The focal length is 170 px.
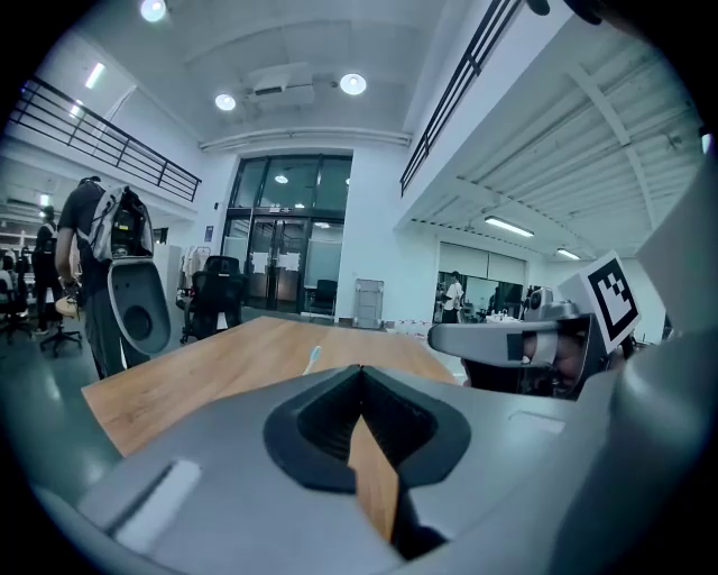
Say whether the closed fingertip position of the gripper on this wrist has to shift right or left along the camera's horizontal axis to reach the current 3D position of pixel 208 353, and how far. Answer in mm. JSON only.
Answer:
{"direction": "left", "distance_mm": 559}

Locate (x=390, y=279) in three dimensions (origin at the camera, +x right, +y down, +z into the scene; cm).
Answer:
(76.3, -13.5, 400.8)

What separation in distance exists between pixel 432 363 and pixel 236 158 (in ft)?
21.421

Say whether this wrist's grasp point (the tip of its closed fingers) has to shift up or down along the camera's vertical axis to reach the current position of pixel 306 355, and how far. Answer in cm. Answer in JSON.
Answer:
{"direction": "down", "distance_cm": 22.9}

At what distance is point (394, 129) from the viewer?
11.221 feet

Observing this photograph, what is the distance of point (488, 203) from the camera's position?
205.3 centimetres

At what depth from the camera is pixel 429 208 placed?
10.290ft

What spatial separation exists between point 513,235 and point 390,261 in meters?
3.265

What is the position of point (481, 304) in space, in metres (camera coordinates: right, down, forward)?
(3.499, 0.578, 4.206)

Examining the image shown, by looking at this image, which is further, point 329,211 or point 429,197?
point 329,211

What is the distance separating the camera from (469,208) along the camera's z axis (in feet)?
8.900

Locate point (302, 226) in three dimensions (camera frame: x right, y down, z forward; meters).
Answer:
(-1.512, -1.559, 4.264)

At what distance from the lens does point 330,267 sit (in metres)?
4.344

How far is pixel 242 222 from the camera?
13.851ft

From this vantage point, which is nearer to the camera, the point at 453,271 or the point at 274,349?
the point at 274,349

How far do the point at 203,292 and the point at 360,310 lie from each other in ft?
10.328

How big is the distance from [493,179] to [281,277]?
4.867 metres

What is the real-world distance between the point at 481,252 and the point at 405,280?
2477mm

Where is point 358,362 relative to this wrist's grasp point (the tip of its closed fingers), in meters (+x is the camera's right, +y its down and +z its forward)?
(-0.011, 0.254, 0.525)

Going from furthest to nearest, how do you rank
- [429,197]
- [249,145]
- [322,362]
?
[249,145] > [429,197] > [322,362]

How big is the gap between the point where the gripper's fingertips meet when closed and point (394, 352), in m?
0.733

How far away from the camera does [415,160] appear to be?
289.0 centimetres

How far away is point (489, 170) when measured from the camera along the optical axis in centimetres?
159.4

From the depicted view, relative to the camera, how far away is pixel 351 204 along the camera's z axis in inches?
153.53

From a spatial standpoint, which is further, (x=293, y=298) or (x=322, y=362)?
(x=293, y=298)

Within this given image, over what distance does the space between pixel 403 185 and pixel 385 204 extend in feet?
2.236

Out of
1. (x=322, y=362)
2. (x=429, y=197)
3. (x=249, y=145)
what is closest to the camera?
(x=322, y=362)
